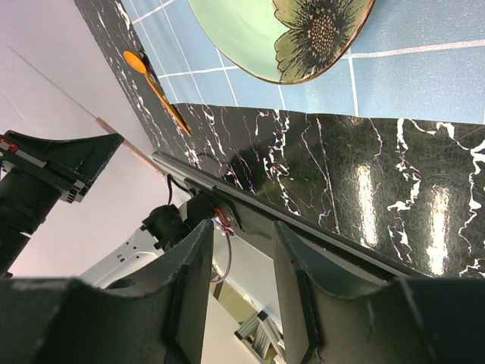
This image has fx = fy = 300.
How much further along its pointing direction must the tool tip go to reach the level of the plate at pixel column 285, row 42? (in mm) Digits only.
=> 154
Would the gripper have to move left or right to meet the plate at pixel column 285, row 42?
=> right
